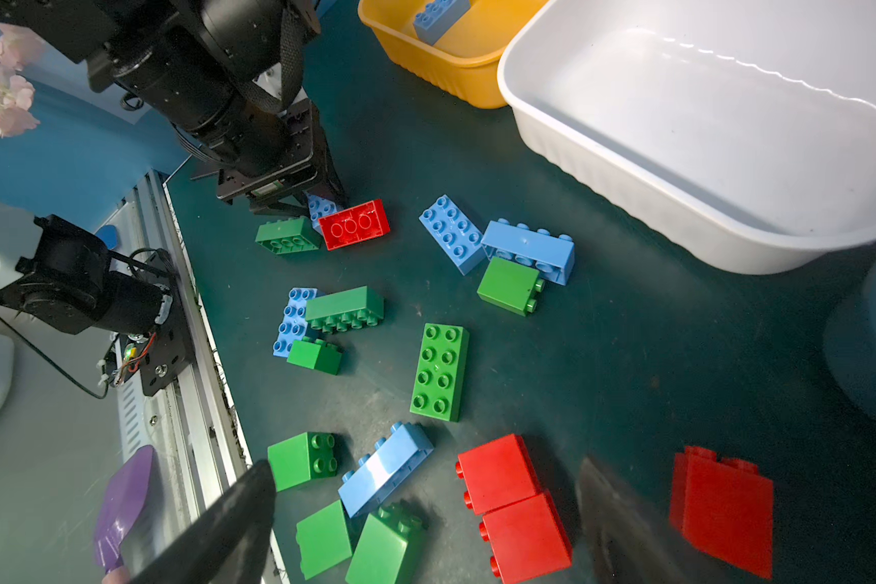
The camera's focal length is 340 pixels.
**Tell me how far the end effector's fingertips are from the red lego seen at (353, 224). (Unit: cm) Digits only.**
27.8

